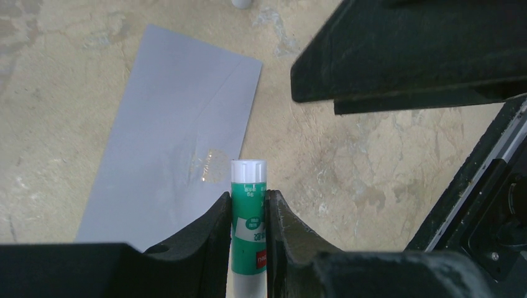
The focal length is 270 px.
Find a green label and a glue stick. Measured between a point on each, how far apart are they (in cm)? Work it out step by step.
Green label: at (249, 254), depth ≈ 13.6 cm
Glue stick: at (247, 170), depth ≈ 13.7 cm
Gap in the image plane ≈ 4.3 cm
Depth gap = 13.7 − 13.6 = 0.1 cm
Distance = √(gap in the image plane² + depth gap²) = √(4.3² + 0.1²) = 4.3 cm
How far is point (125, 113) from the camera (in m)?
0.227
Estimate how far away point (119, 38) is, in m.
0.233
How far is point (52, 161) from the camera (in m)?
0.209
